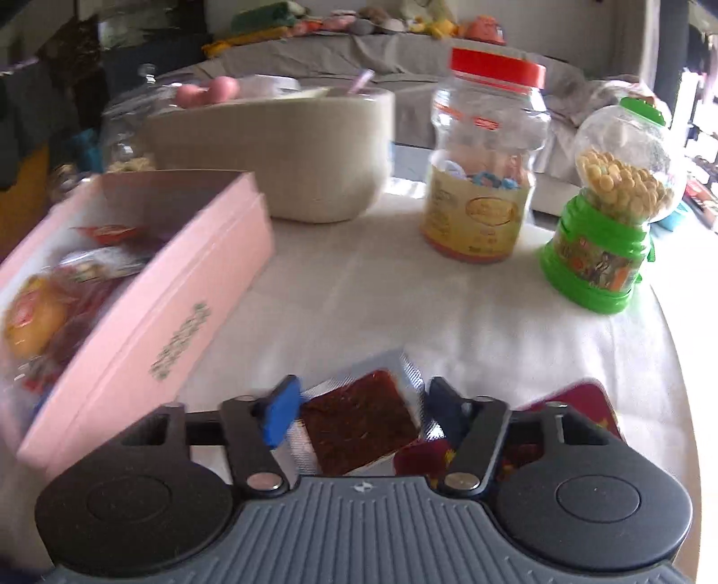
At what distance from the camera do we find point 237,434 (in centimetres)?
7.4

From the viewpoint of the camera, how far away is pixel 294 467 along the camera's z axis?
138 mm

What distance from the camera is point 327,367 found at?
0.579 ft

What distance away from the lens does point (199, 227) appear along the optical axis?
15.4 cm

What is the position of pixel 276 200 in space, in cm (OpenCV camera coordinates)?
(-6.9, -8.3, 24.8)

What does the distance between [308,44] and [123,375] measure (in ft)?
6.88

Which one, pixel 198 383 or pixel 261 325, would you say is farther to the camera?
pixel 261 325

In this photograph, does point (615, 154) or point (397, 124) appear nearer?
point (615, 154)

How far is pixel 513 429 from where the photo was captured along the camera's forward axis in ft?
0.27

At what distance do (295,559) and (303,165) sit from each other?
0.771 feet

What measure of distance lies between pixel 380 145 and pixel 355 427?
20.5 centimetres

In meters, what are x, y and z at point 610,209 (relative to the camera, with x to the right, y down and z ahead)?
(0.167, -0.065, 0.174)

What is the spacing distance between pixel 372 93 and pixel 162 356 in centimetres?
24.8

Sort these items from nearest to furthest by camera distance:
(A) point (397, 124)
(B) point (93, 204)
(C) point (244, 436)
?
(C) point (244, 436) → (B) point (93, 204) → (A) point (397, 124)

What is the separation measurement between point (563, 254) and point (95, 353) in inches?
11.20

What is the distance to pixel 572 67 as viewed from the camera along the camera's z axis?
117.5 centimetres

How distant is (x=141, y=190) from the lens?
0.714 feet

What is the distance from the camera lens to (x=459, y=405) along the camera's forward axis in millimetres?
102

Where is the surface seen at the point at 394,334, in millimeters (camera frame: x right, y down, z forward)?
(17, 16, 191)

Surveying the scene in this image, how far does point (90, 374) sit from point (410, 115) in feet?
4.30

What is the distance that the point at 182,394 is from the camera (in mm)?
162

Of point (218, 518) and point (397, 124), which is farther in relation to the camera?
point (397, 124)

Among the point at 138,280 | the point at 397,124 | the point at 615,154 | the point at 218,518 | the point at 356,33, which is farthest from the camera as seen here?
the point at 356,33
